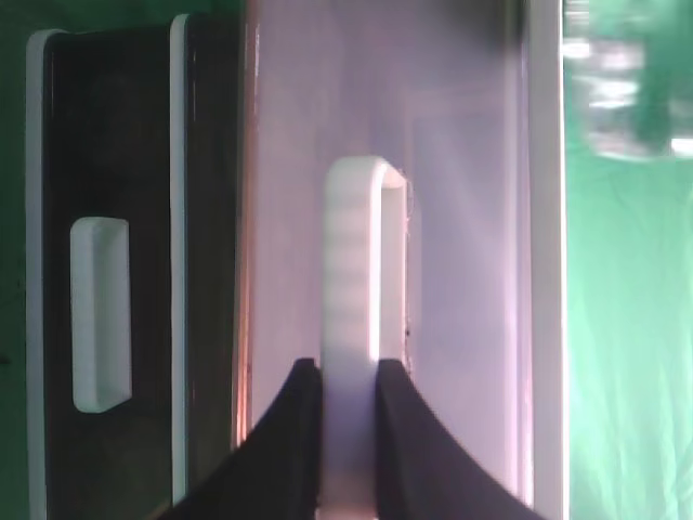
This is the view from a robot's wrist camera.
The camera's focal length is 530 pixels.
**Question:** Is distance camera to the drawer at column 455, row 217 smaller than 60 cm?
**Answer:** Yes.

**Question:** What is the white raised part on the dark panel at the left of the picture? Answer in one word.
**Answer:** Handle

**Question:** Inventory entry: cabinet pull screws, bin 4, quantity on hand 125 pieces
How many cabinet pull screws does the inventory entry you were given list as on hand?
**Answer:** The entry lists 125 pieces on hand.

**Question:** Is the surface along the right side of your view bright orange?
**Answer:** No, the surface along the right side is green.

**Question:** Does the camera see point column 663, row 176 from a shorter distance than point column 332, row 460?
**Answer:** No.

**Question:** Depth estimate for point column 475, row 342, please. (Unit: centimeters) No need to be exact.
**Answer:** 25 cm.

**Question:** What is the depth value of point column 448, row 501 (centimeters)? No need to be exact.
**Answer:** 7 cm.

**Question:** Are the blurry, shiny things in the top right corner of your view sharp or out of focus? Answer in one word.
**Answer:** Blurry

